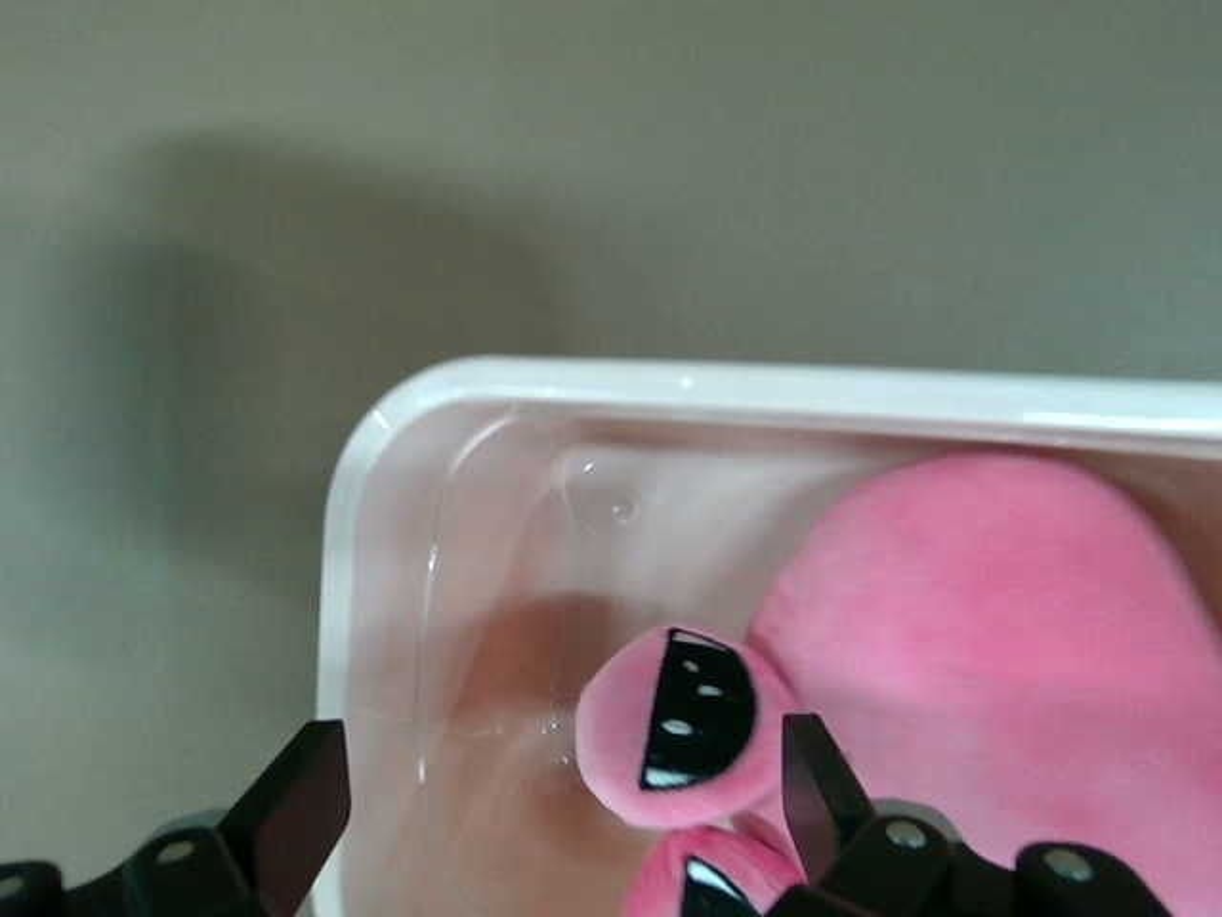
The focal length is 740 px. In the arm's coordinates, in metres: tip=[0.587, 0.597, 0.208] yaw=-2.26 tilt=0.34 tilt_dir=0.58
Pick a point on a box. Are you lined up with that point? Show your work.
Box: pixel (531, 511)
Spot straight below the gripper: (668, 632)
Error right in the image ~ -0.088 m
Error up in the image ~ 0.034 m
Image right, in the arm's axes = (cos(yaw), sin(yaw)) = (cos(-2.26), sin(-2.26)) = (-0.636, -0.772)
Image up, in the arm's axes = (-sin(yaw), cos(yaw)) = (0.772, -0.636)
Move = error right * image right + error up * image up = -0.088 * (-0.636, -0.772) + 0.034 * (0.772, -0.636) = (0.082, 0.046) m
Goal = tip + move = (0.587, 0.597) + (0.082, 0.046) = (0.669, 0.643) m
Length of the move = sqrt(0.082**2 + 0.046**2) = 0.094 m
Lined up (within 0.02 m)? 0.094 >= 0.02, so no
